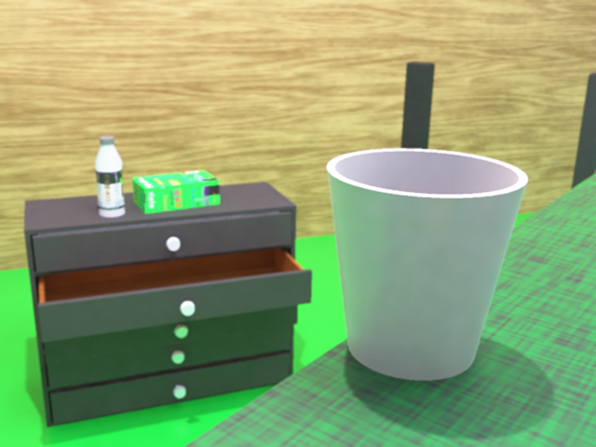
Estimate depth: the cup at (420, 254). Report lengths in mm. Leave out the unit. 263
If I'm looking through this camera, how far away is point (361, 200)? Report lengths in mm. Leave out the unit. 266
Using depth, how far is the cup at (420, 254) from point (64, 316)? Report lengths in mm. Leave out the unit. 1145
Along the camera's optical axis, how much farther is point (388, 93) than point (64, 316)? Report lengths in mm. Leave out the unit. 1376
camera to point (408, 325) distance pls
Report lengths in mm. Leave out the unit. 279
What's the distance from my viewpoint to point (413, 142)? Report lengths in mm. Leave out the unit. 1796
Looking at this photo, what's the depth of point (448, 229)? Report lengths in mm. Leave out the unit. 258
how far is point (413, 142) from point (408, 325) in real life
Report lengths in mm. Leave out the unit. 1561
